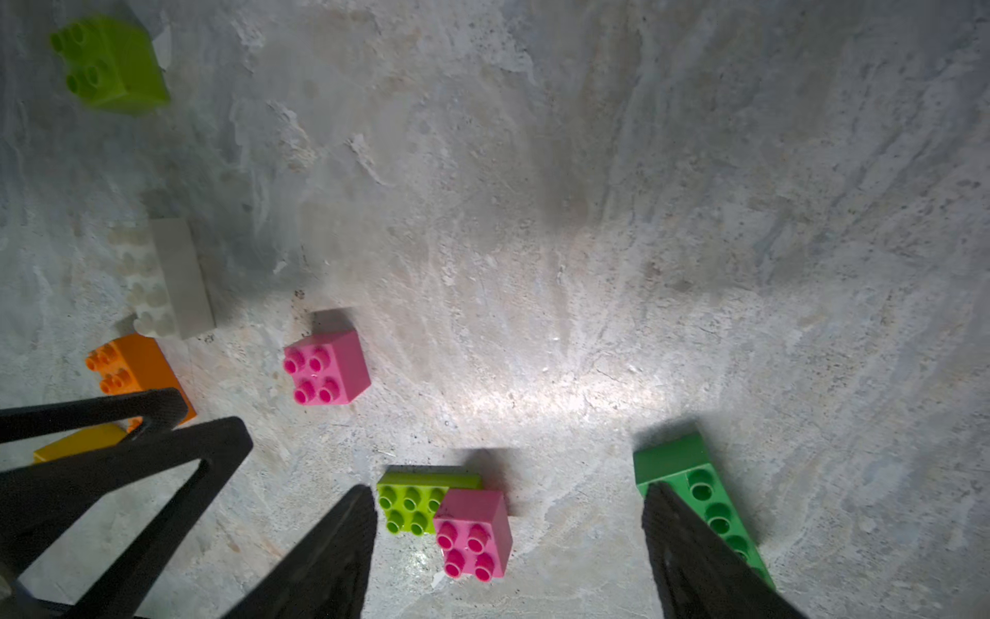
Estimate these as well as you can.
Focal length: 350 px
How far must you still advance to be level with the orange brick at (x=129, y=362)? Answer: Still 11.7 cm.
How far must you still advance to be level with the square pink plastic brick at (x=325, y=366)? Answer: Still 8.1 cm.
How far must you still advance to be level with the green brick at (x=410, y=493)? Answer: Still 6.9 cm.
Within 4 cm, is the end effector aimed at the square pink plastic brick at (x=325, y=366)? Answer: no
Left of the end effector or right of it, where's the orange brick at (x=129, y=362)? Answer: My answer: left.
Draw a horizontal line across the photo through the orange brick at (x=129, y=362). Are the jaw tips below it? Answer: Yes.
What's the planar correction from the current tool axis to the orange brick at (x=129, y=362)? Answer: It's 23.9 cm to the left and 4.0 cm down.
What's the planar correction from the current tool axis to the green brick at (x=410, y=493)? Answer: To center the green brick at (x=410, y=493) on the tool axis, the gripper moves 5.4 cm to the left and 8.9 cm down.
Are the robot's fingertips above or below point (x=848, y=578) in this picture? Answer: The robot's fingertips appear above point (x=848, y=578) in the picture.
